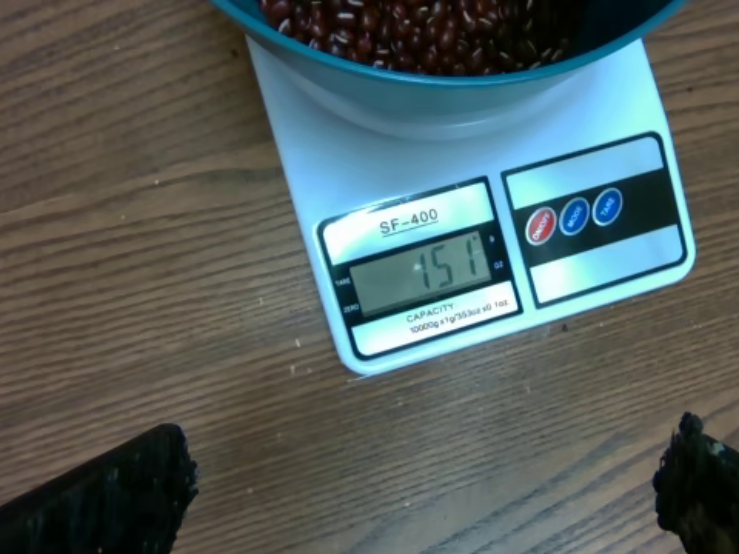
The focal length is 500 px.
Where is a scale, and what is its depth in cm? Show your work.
Position in the image: (300, 139)
Edge pixels: (298, 212), (661, 108)
Span in the image = sqrt((661 - 298)**2 + (212 - 108)**2) = 378 px
Real span ~ 15.0 cm
Distance from the camera = focal length * real span / span in the image = 500 * 15.0 / 378 = 19.8 cm
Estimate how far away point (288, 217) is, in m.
0.208
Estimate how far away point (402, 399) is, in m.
0.209
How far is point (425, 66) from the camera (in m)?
0.160
